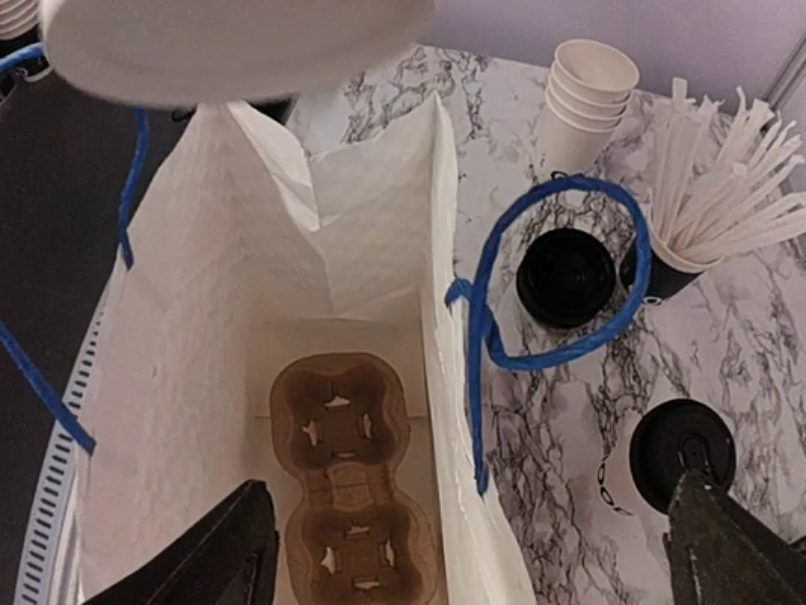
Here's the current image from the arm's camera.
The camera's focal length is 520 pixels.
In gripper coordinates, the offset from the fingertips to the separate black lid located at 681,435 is 6 inches to the right, 7 inches down and 7 inches forward.
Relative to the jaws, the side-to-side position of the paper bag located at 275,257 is 5 inches to the left.
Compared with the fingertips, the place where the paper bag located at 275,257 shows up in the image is higher.
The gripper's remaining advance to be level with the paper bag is 9 inches.
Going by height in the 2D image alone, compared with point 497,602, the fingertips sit higher.
